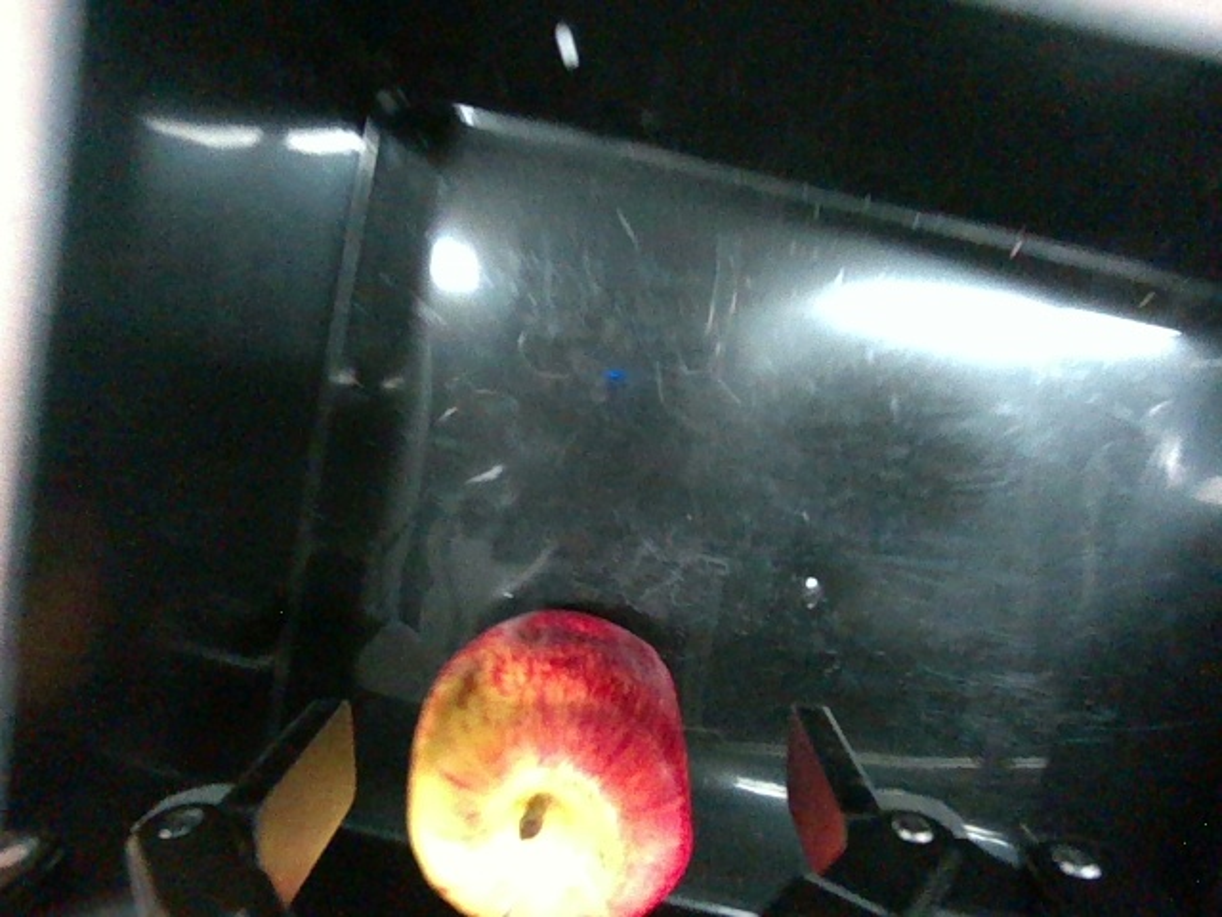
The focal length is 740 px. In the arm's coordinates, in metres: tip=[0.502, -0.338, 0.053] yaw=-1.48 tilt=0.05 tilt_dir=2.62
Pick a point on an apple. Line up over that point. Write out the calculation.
Apple: pixel (552, 761)
Where the gripper would land: (570, 746)
Offset right in the picture ≈ -0.003 m
Offset up in the picture ≈ 0.000 m
Picture right, in the arm's axes = (cos(yaw), sin(yaw)) = (cos(-1.48), sin(-1.48)) = (0.091, -0.996)
Picture up, in the arm's axes = (-sin(yaw), cos(yaw)) = (0.996, 0.091)
Move = offset right × picture right + offset up × picture up = -0.003 × (0.091, -0.996) + 0.000 × (0.996, 0.091) = (0.000, 0.003) m
New position = tip + move = (0.502, -0.338) + (0.000, 0.003) = (0.502, -0.335) m
Length of the move = √(0.000² + 0.003²) = 0.003 m
Lined up before moving (within 0.02 m)? 0.003 < 0.02, so yes
